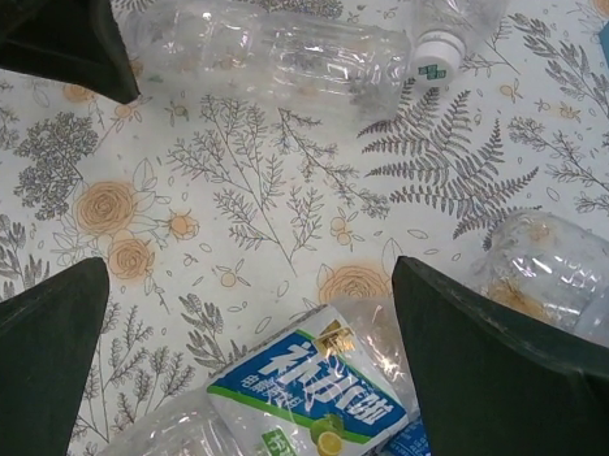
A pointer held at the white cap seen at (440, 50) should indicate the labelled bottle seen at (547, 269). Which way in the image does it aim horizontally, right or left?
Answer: Right.
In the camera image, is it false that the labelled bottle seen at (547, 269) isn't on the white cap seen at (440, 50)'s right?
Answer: Yes.
